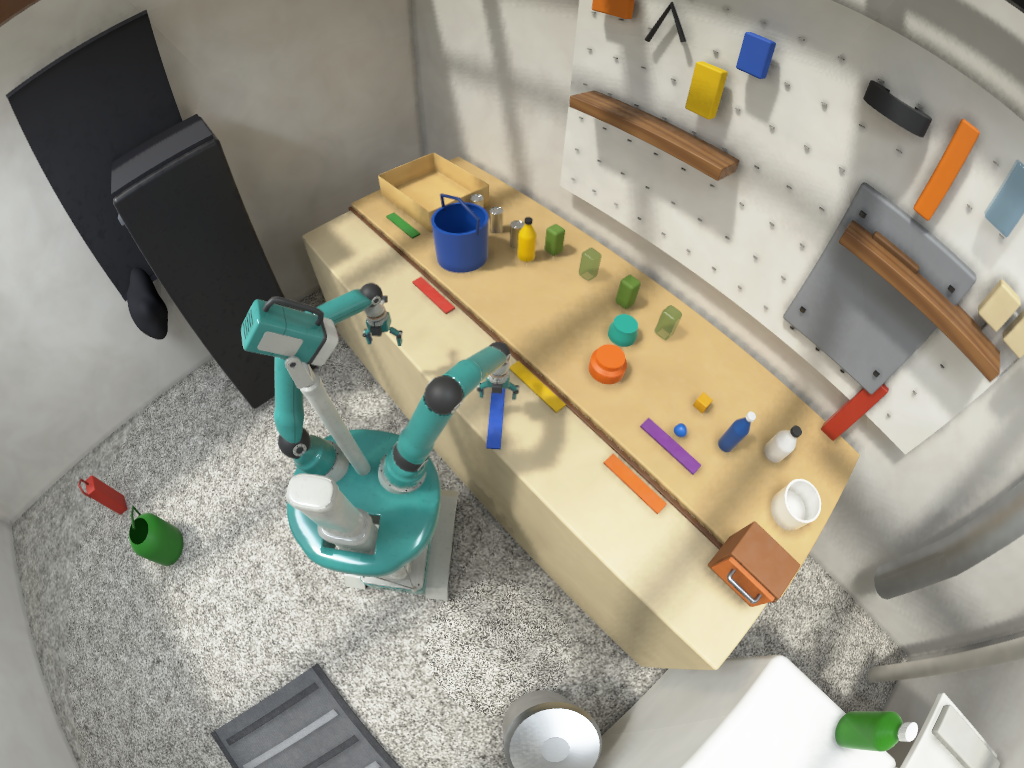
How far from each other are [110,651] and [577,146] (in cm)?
375.9

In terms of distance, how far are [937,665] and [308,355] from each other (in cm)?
291.2

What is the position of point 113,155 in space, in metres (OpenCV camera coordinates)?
(-1.915, -1.098, 1.371)

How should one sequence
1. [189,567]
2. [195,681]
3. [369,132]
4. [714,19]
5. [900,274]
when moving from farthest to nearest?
[369,132]
[189,567]
[195,681]
[714,19]
[900,274]

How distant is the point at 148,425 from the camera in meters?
2.428

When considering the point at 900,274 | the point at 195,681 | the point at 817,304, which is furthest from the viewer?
the point at 195,681

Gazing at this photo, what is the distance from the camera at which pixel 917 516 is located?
137.9 centimetres

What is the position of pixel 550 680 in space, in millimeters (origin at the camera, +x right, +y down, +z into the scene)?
(180, 1384, 1796)

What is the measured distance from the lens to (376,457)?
149.1 cm

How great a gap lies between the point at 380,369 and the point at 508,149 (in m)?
1.398

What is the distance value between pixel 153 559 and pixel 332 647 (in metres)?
1.151

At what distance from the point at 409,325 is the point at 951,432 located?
2.232 m

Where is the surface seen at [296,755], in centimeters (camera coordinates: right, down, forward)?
(-103.2, 177.9, 147.5)

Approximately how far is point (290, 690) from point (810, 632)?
2733 millimetres

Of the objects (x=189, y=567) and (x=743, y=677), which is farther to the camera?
(x=189, y=567)

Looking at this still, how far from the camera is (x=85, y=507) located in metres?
2.045

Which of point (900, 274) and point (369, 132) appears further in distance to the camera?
point (369, 132)

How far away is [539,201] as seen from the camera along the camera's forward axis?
92.28 inches

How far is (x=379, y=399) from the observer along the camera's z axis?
261.4 cm

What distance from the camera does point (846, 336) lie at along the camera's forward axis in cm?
127.0

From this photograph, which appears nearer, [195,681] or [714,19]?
[714,19]

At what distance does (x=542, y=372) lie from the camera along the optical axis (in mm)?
1695

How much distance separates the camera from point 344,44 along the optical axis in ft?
6.414
